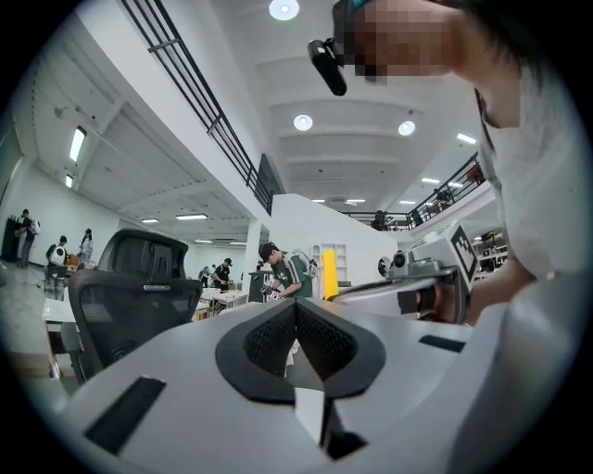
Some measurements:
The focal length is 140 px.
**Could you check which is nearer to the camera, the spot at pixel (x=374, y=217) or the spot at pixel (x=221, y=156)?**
The spot at pixel (x=221, y=156) sits closer.

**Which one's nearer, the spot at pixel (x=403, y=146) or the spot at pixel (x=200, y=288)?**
Should be the spot at pixel (x=200, y=288).

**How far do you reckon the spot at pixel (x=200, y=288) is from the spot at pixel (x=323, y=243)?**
Around 3.59 meters, point to point.

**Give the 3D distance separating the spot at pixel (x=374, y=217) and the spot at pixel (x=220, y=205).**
Estimated: 5.95 meters.

